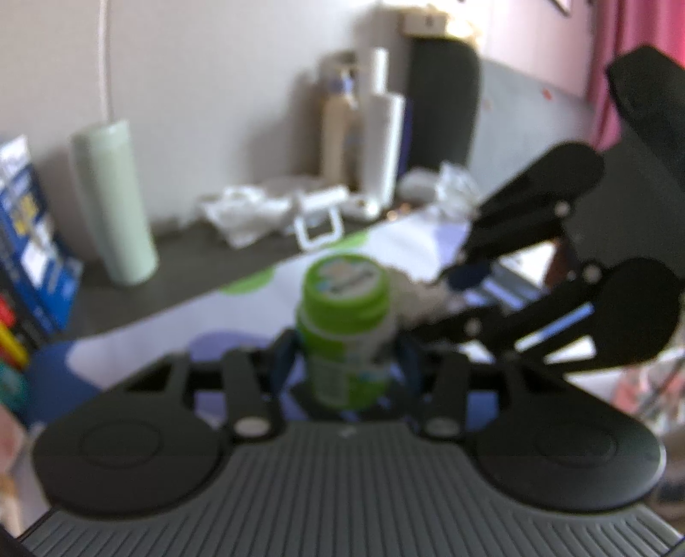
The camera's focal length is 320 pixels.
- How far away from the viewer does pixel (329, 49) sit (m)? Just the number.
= 0.384
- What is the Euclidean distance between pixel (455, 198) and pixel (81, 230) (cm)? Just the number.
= 52.5
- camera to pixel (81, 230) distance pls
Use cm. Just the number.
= 28.7
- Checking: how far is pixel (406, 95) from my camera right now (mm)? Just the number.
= 516
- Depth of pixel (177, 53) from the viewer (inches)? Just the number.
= 10.5
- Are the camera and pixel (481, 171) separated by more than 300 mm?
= yep
